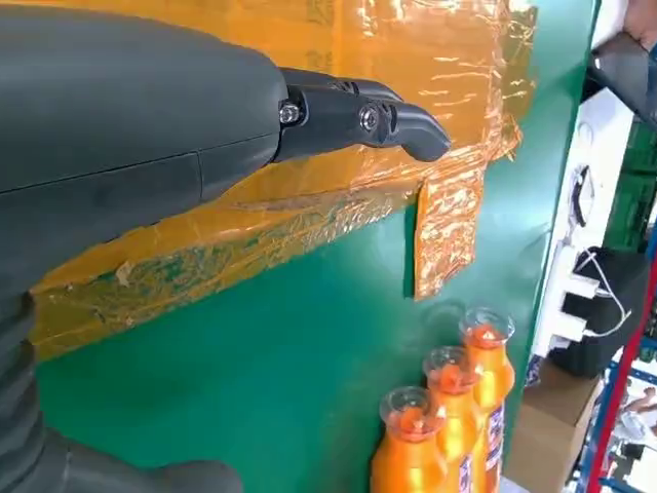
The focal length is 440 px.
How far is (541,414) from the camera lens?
86.0cm

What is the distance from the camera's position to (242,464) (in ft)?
1.01

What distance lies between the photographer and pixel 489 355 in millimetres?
518

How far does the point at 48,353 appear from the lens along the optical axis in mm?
192

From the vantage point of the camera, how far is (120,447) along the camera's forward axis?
230mm

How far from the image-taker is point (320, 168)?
0.946ft
